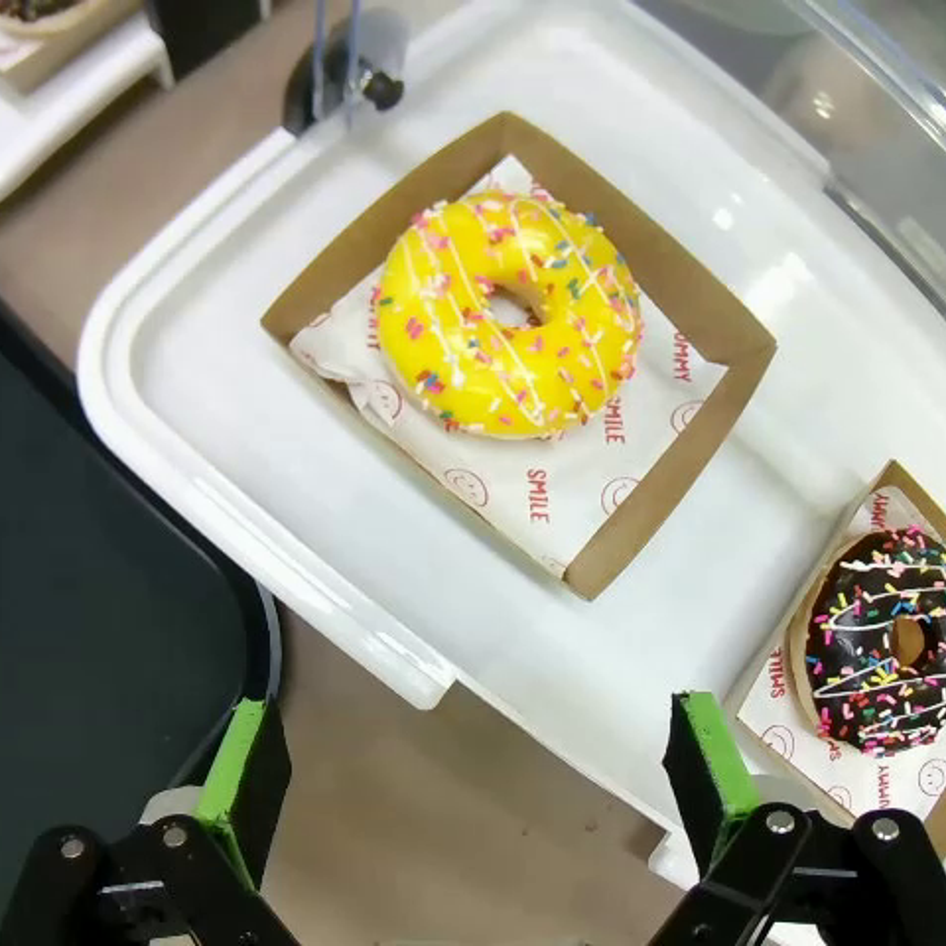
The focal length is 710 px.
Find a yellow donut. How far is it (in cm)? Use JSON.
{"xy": [493, 379], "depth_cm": 22.5}
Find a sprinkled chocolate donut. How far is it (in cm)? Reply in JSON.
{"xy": [887, 665], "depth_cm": 24.4}
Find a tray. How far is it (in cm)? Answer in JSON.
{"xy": [261, 458], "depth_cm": 23.4}
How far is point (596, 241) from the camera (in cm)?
24.5
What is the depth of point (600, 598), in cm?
25.9
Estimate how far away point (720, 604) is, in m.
0.272
